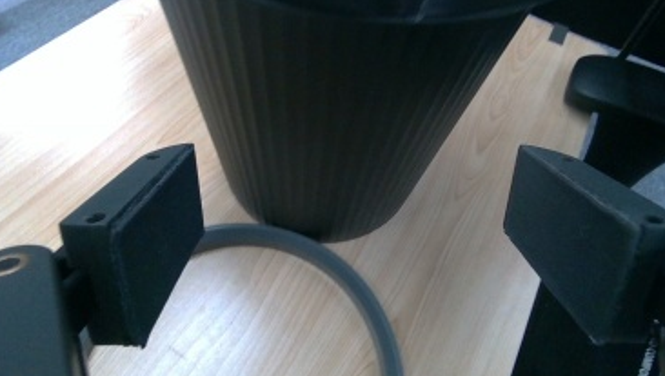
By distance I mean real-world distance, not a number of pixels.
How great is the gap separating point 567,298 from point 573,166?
2.8 centimetres

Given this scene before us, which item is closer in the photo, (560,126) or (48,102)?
(48,102)

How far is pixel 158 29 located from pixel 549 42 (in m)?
0.53

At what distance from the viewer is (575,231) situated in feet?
0.26

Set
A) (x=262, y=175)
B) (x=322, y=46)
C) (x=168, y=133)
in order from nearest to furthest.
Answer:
1. (x=322, y=46)
2. (x=262, y=175)
3. (x=168, y=133)

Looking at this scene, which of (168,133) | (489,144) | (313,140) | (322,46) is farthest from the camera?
(489,144)

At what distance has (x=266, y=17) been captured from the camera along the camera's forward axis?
0.16m

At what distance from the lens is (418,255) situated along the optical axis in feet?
1.20

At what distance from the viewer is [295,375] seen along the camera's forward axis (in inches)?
12.02

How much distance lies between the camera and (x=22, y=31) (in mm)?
1317

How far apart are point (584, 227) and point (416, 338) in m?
0.28

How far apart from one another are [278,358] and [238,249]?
9.8 cm

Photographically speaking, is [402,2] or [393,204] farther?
[393,204]

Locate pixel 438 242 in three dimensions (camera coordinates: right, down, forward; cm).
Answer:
(10.0, 5.1, 37.3)

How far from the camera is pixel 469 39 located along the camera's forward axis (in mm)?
169

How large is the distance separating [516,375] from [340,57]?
32.3 cm

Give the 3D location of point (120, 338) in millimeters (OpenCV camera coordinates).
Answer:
(-40, 29, 74)

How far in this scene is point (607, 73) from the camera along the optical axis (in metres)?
0.48

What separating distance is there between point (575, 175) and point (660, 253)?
2.2 centimetres

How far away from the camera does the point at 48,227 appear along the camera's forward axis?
34.7cm

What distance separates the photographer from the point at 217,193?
0.38 meters

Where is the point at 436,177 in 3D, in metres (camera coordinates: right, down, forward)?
(0.109, -0.012, 0.412)

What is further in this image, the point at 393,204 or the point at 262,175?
the point at 393,204
